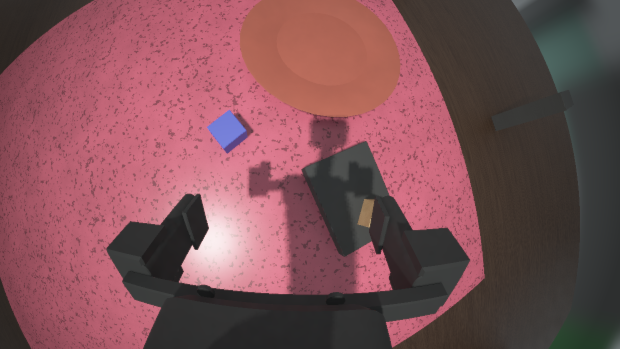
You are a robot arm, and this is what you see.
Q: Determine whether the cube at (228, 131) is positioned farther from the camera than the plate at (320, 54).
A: no
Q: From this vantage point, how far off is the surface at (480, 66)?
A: roughly 144.2 cm
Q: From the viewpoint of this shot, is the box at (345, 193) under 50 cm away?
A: yes
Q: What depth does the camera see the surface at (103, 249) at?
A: roughly 20.3 cm
